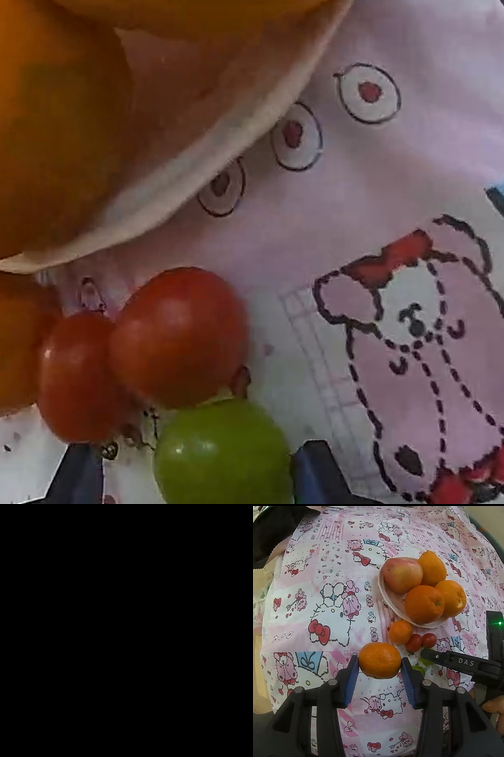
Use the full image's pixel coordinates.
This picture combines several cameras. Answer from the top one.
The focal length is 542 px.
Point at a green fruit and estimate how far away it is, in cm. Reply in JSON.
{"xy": [225, 471], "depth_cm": 11.2}
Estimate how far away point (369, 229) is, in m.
0.113
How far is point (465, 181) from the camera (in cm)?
10.0
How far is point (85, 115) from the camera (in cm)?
10.0
